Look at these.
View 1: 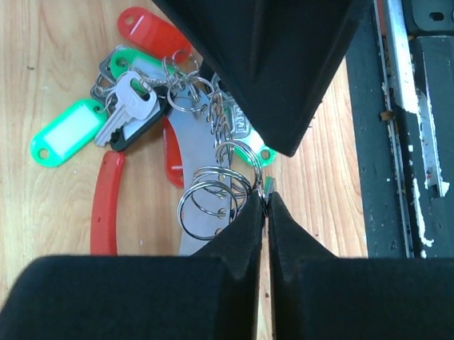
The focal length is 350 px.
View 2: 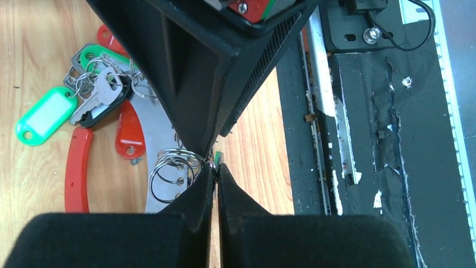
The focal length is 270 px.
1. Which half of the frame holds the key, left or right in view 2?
Left
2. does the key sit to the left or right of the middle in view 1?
Left
